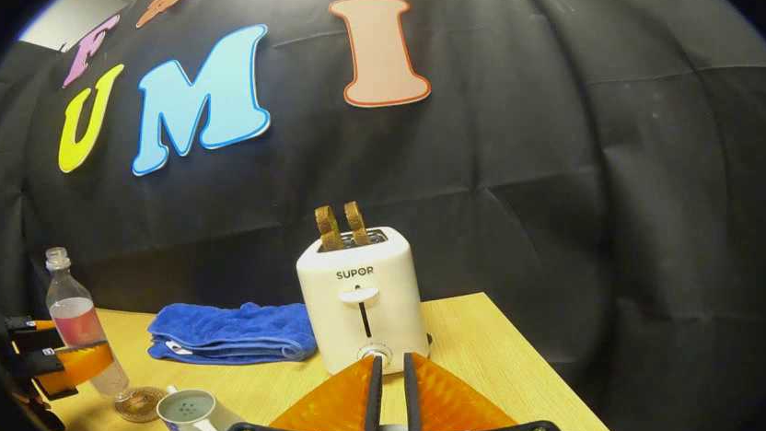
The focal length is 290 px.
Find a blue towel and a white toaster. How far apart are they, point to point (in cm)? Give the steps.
Blue towel: at (205, 335), depth ~ 36.5 cm
White toaster: at (361, 292), depth ~ 27.0 cm
Difference across the image ~ 28.6 cm
Depth difference = 36.5 - 27.0 = 9.5 cm
Straight-line distance = sqrt(difference across the image**2 + depth difference**2) = sqrt(28.6**2 + 9.5**2) = 30.1 cm
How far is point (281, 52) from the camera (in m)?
0.45
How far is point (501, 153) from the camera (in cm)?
47.8
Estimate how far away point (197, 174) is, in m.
0.46
